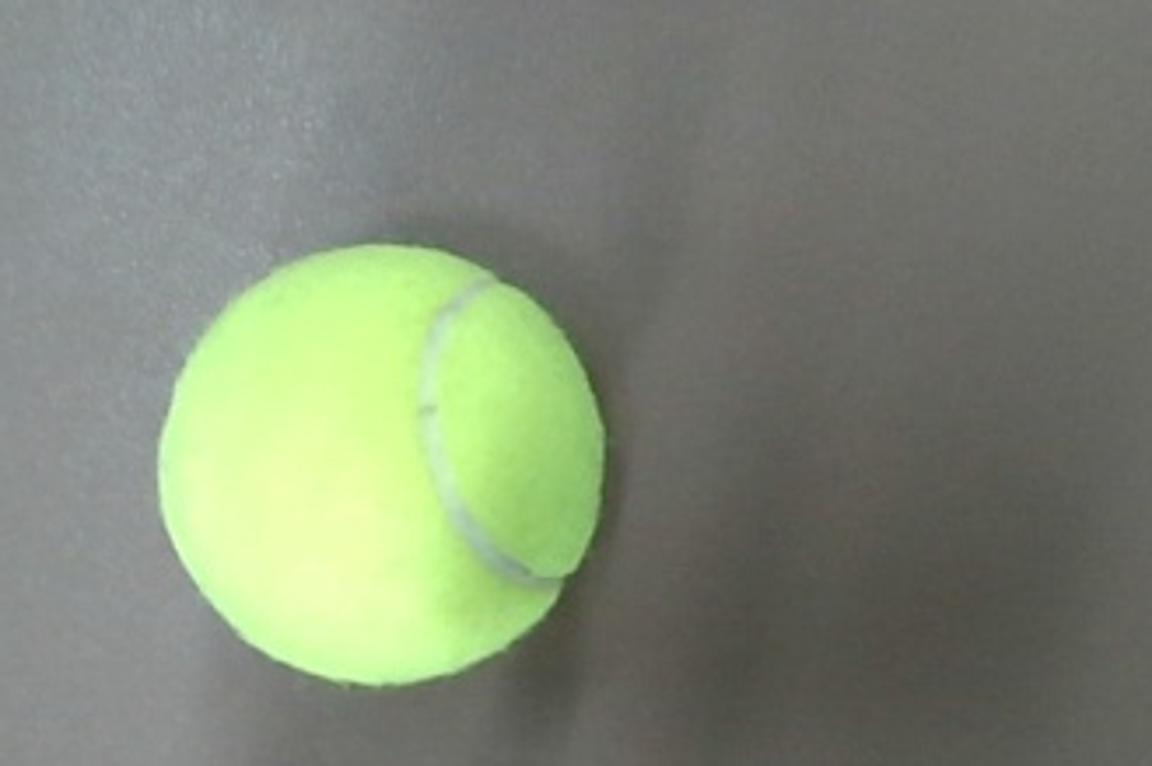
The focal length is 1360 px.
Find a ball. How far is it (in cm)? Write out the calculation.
Location: (376, 463)
Endpoints: (194, 353), (572, 580)
Size in pixels = sqrt((572 - 194)**2 + (580 - 353)**2) = 441 px
True size ~ 6.6 cm
Depth = focal length * true size / size in pixels = 1360 * 6.6 / 441 = 20.4 cm
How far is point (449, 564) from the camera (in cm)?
19.2
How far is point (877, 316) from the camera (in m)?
0.24
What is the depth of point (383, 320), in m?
0.19
